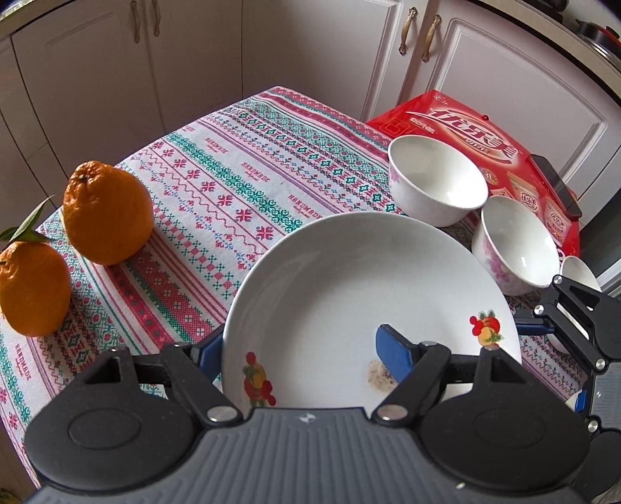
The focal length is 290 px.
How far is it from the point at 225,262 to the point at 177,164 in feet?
0.48

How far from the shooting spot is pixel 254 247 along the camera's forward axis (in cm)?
24.7

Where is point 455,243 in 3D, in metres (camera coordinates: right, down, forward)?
(0.095, -0.011, 0.167)

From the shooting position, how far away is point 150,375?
0.09m

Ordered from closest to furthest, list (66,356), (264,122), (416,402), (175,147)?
1. (416,402)
2. (66,356)
3. (175,147)
4. (264,122)

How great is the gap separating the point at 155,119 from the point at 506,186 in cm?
99.4

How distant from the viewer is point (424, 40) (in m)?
0.52

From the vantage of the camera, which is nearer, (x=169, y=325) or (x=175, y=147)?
(x=169, y=325)

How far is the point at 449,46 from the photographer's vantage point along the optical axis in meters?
0.50

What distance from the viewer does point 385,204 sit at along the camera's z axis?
293 mm

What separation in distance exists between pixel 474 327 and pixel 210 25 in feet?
3.48

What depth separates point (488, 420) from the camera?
0.167ft

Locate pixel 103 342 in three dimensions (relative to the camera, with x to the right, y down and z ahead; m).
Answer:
(-0.163, 0.066, 0.183)

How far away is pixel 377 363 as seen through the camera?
0.15 meters

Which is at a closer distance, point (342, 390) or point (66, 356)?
point (342, 390)

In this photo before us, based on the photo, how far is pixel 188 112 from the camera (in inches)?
35.01

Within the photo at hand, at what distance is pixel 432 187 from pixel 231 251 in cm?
23.2

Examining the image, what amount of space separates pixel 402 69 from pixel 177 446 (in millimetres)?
833

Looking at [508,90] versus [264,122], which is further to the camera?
[508,90]

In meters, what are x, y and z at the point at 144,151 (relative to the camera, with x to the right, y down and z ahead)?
(-0.203, -0.136, 0.301)

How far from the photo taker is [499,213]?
0.847 feet

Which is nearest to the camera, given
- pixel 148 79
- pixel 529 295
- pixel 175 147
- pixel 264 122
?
pixel 529 295

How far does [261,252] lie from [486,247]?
7.90 inches
